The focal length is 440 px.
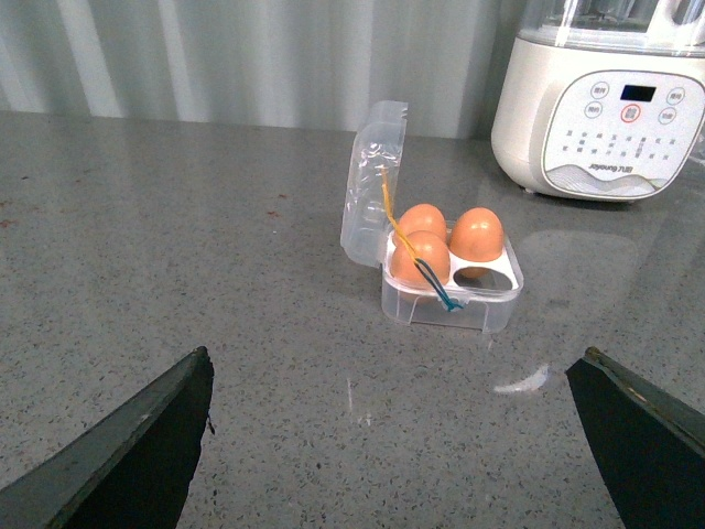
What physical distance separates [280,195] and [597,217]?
1.211 feet

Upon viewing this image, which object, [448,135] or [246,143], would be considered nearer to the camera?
[246,143]

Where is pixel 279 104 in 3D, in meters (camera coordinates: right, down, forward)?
(-0.124, -0.285, 0.747)

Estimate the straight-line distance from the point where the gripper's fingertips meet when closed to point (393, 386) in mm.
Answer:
181

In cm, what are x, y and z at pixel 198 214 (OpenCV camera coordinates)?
(-16.1, -6.0, 46.3)

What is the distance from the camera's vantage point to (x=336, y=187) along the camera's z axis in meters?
0.54

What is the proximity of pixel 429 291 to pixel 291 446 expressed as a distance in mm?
137

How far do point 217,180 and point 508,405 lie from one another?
43.0cm

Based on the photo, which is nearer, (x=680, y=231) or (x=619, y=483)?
(x=619, y=483)

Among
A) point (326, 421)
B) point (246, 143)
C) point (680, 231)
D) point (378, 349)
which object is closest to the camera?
point (326, 421)

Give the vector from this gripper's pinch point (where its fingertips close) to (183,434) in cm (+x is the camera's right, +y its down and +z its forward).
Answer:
(-4.2, 1.0, -1.7)

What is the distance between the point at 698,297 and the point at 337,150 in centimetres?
48.4

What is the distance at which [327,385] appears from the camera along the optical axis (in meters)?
0.27

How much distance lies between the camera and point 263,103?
74.7 cm

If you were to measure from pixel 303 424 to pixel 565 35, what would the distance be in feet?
1.60

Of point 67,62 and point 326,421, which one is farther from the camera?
point 67,62

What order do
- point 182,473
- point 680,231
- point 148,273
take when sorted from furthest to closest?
point 680,231, point 148,273, point 182,473

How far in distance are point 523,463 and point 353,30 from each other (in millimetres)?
664

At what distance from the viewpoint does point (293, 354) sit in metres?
0.29

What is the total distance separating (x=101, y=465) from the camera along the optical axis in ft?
0.21

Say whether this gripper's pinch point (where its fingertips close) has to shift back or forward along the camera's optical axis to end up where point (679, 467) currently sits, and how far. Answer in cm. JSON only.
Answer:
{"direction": "back", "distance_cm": 2.9}

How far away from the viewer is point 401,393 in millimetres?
270

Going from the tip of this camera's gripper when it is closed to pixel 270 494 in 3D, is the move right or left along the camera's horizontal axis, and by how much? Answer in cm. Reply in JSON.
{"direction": "left", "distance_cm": 4.9}

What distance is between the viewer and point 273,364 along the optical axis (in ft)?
0.94

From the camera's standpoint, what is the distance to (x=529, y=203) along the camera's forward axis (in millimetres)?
530

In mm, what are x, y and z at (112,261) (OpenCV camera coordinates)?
(-207, -8, 379)

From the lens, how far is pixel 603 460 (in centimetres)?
9.0
